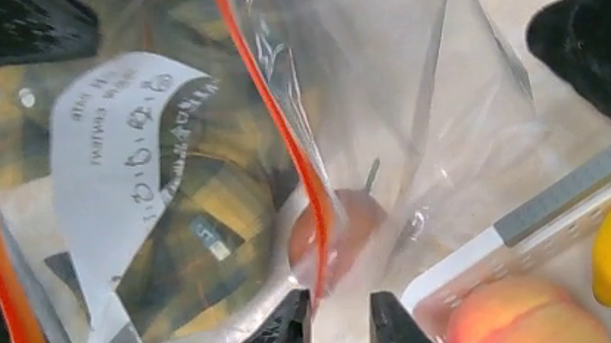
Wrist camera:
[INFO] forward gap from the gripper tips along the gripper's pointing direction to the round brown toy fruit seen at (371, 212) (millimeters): 175
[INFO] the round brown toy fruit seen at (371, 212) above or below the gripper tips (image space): above
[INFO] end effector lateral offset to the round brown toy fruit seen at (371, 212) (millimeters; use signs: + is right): 15
